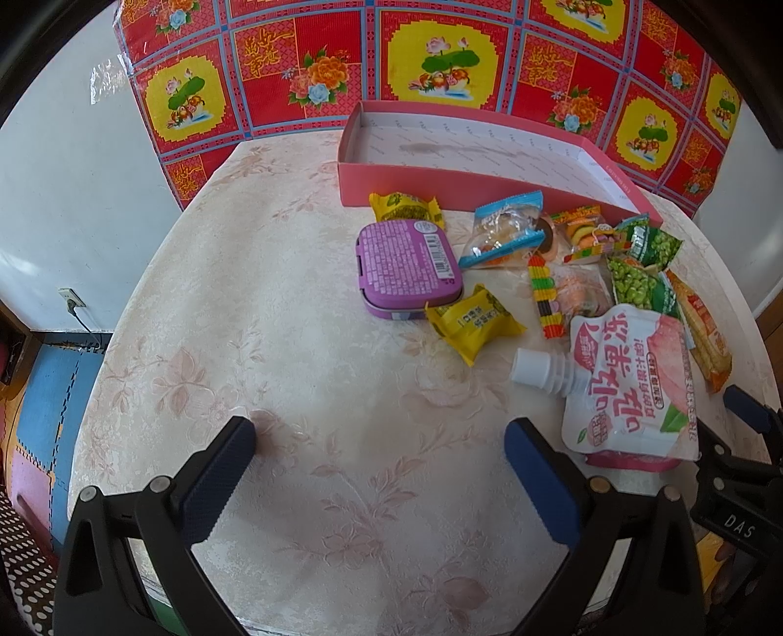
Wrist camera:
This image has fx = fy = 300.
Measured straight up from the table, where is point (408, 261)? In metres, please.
0.015
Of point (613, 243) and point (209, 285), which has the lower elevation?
point (209, 285)
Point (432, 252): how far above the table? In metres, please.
0.015
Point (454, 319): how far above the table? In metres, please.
0.015
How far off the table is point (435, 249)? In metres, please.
0.016
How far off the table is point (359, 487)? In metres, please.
0.000
